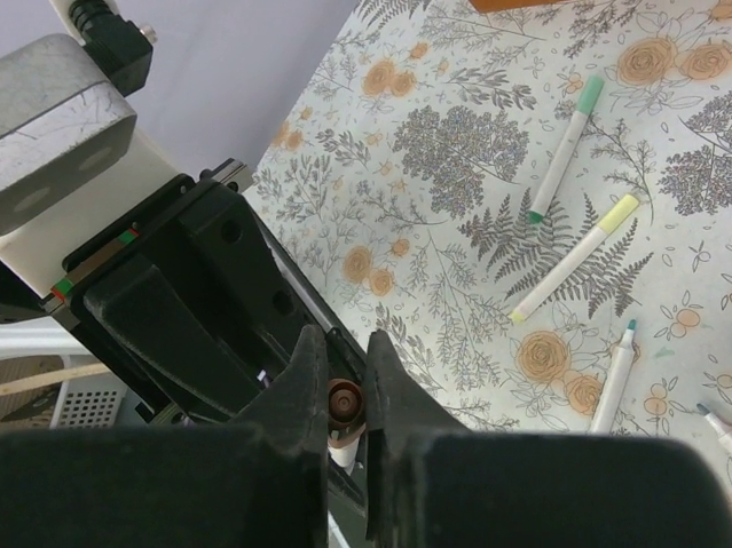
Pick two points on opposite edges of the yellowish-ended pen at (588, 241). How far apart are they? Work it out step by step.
True size ≈ 12.2 cm
Edge pixels: (513, 319), (633, 197)
Apparent size = √((633 − 513)² + (319 − 197)²) = 171 px
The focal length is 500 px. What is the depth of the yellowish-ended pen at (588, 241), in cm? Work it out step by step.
Distance = focal length × true size / apparent size = 500 × 12.2 / 171 = 35.7 cm
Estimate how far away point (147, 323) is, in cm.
14.7
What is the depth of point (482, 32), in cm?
48.1
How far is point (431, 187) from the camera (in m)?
0.480
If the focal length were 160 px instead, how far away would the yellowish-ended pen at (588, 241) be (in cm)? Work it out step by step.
Distance = focal length × true size / apparent size = 160 × 12.2 / 171 = 11.4 cm
